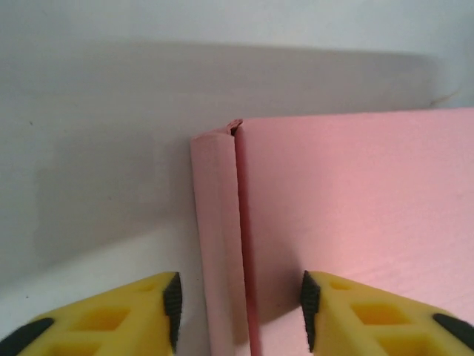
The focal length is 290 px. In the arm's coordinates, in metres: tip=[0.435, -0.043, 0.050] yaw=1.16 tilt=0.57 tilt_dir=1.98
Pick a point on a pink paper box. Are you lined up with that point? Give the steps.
Pink paper box: at (359, 196)
Spot straight below the gripper: (242, 286)
Offset right in the image ≈ 0.041 m
Offset up in the image ≈ 0.028 m
Image right, in the arm's axes = (cos(yaw), sin(yaw)) = (cos(1.16), sin(1.16)) = (0.399, 0.917)
Image up, in the arm's axes = (-sin(yaw), cos(yaw)) = (-0.917, 0.399)
Move = offset right × image right + offset up × image up = 0.041 × (0.399, 0.917) + 0.028 × (-0.917, 0.399) = (-0.009, 0.049) m
New position = tip + move = (0.435, -0.043) + (-0.009, 0.049) = (0.426, 0.006) m
Distance to move = √((-0.009)² + 0.049²) = 0.050 m
Lined up (within 0.02 m)? 0.050 ≥ 0.02, so no
